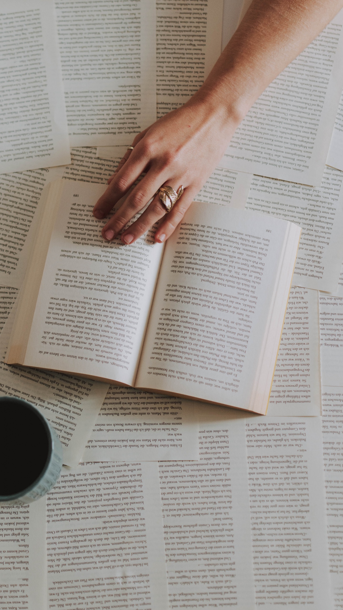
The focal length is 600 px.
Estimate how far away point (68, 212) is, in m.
0.549
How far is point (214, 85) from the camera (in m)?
0.561
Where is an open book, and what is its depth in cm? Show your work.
Pixel: (157, 299)
Edges: (23, 287), (284, 312)
Span in pixels = sqrt((284 - 23)^2 + (312 - 287)^2) = 262 px
Real span: about 23.5 cm
Depth = focal length * real span / span in pixels = 600 * 23.5 / 262 = 53.8 cm
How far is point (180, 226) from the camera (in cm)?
54.9
